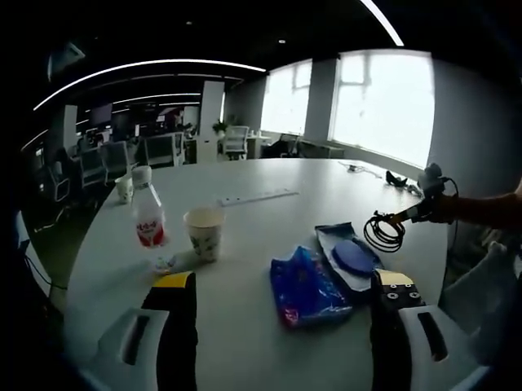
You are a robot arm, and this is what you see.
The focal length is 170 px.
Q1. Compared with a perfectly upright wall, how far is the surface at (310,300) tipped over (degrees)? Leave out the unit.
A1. 48

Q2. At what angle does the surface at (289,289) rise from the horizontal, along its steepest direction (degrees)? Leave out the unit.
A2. 8

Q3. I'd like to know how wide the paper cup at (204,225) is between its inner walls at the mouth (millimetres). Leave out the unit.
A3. 60

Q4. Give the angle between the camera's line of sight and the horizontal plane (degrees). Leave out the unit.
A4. 23

